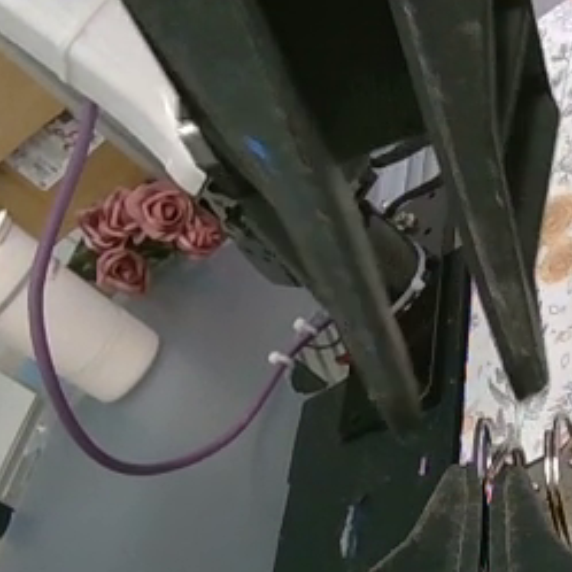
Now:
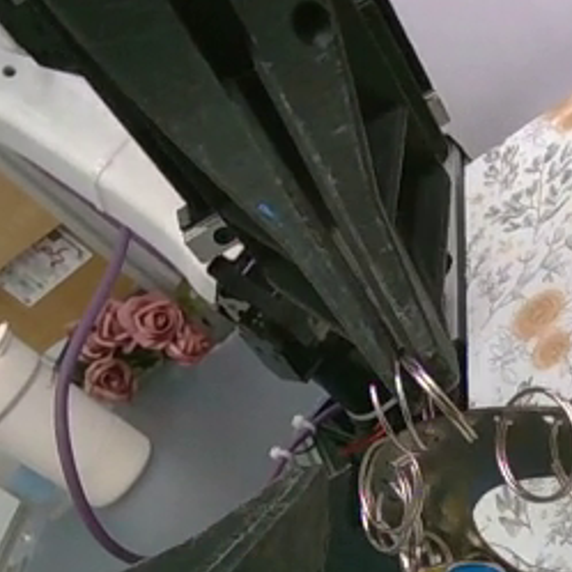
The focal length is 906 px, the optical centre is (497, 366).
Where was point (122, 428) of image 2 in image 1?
[130, 323]
